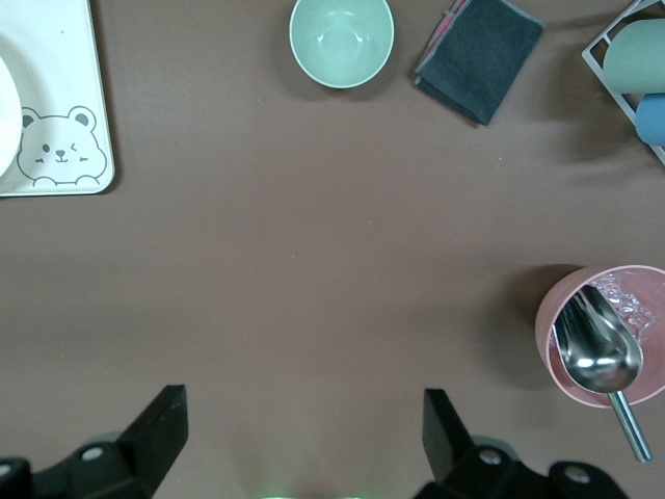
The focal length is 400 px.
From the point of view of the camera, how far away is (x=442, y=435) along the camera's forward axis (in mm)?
120

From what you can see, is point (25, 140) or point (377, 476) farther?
point (377, 476)

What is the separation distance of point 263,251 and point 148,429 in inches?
17.62

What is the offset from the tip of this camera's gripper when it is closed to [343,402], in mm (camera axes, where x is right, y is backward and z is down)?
(24, -449, 172)

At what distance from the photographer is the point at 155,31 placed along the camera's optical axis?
0.497 m

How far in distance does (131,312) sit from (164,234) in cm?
12.7

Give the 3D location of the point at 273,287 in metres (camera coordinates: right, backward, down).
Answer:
(-0.087, -0.572, 0.051)

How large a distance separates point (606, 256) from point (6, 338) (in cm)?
87.4

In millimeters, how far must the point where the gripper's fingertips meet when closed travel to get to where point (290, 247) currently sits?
405

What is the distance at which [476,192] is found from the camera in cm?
55.1

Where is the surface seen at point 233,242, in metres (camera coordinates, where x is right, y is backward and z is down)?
(-0.141, -0.557, -0.012)

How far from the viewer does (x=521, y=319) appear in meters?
0.593

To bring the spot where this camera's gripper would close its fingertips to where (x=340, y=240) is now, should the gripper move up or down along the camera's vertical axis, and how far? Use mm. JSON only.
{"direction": "up", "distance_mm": 74}

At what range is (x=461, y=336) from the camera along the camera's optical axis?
59.5 cm

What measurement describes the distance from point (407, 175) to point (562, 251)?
0.823 ft

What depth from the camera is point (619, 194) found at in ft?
1.827

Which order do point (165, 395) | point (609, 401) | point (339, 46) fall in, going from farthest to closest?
point (609, 401), point (339, 46), point (165, 395)

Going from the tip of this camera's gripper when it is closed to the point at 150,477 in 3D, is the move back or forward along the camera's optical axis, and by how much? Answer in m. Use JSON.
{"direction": "back", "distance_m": 0.044}

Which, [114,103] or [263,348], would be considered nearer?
[114,103]

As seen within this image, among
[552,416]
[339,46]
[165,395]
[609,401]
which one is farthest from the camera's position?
[552,416]

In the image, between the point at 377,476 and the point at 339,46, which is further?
the point at 377,476

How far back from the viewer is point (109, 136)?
52.0 cm

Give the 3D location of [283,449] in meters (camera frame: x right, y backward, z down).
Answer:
(-0.081, -0.627, 0.311)

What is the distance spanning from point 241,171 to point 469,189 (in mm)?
310

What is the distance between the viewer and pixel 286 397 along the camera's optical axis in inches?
23.96

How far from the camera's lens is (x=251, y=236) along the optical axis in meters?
0.556

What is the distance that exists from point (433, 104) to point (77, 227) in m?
0.508
